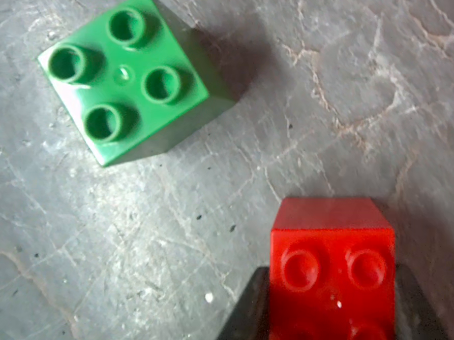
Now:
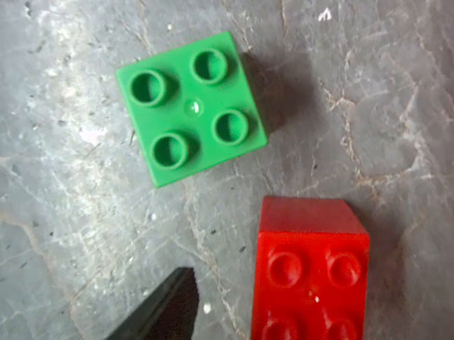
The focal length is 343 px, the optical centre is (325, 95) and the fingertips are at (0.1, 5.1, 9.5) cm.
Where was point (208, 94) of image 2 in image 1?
[135, 58]
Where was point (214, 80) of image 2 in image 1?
[134, 39]
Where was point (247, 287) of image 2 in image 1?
[245, 267]
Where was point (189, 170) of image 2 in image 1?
[132, 140]
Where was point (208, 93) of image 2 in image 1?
[134, 57]
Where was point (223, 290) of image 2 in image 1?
[222, 274]
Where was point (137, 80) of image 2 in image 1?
[56, 59]
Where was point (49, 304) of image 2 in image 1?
[48, 326]
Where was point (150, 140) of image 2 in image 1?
[82, 116]
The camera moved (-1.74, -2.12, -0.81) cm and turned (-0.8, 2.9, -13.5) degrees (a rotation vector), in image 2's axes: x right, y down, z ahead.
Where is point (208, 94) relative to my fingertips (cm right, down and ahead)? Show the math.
Match in image 1: (135, 58)
Lens distortion: small
Without the rotation = (135, 58) rotated by (0.8, -2.9, 13.5) degrees = (126, 5)
Shift in y = 5 − 94 = -89 px
Pixels from centre = 5 − 95 = -90 px
Depth = (focal length × move down − pixels from centre × move ahead) / shift = (343 × (-2.12) − (-90) × (-0.81)) / (-89) = (-727.16 − 72.9) / (-89) = -800.06 / (-89) = 9.0 cm
Right of the camera = (x − centre x) × depth / focal length = (208 − 325) × 9.0 / 343 = -3.1 cm
Down from the camera = (y − centre y) × depth / focal length = (94 − 95) × 9.0 / 343 = 0.0 cm
Offset = (right, down, depth) − fingertips = (-3.1, 0.0, 9.0) − (0.1, 5.1, 9.5) = (-3.2, -5.1, -0.5) cm
Would closing now pinch that exact spot? no
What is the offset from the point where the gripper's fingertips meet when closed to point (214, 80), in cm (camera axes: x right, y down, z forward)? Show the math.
Match in image 1: (134, 39)
Lens distortion: small
Without the rotation = (134, 39) rotated by (0.8, -2.9, 13.5) degrees = (130, -14)
Shift in y = -14 − 80 = -94 px
Pixels from centre = -14 − 95 = -109 px
Depth = (focal length × move down − pixels from centre × move ahead) / shift = (343 × (-2.12) − (-109) × (-0.81)) / (-94) = (-727.16 − 88.29) / (-94) = -815.45 / (-94) = 8.7 cm
Right of the camera = (x − centre x) × depth / focal length = (214 − 325) × 8.7 / 343 = -2.8 cm
Down from the camera = (y − centre y) × depth / focal length = (80 − 95) × 8.7 / 343 = -0.4 cm
Offset = (right, down, depth) − fingertips = (-2.8, -0.4, 8.7) − (0.1, 5.1, 9.5) = (-2.9, -5.5, -0.8) cm
Would closing now pinch that exact spot? no
